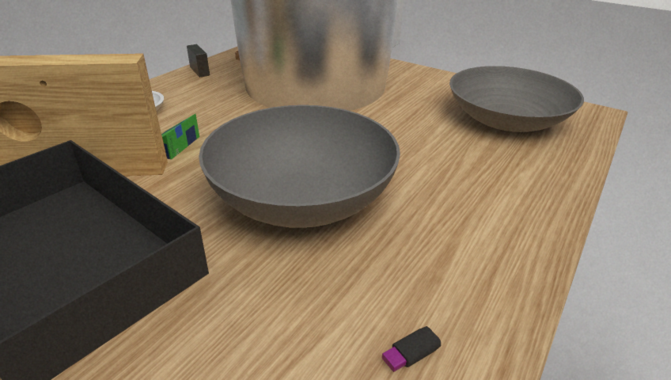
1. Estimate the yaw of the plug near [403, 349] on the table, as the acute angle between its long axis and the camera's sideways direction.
Approximately 33°.
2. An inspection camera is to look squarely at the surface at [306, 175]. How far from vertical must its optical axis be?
Approximately 2°.
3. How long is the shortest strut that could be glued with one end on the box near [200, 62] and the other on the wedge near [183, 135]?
Approximately 17.8 centimetres.
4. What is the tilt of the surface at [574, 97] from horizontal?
Approximately 62°.
